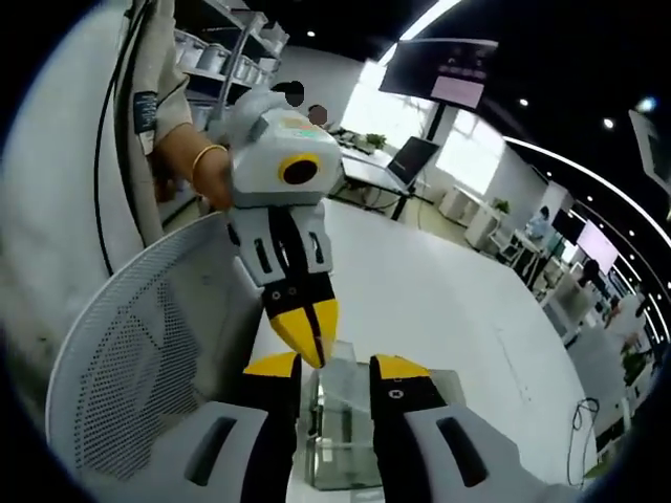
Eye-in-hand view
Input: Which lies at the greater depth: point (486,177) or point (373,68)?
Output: Point (486,177)
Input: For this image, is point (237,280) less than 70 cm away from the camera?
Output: Yes
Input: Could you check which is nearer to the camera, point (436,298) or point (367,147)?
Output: Point (436,298)
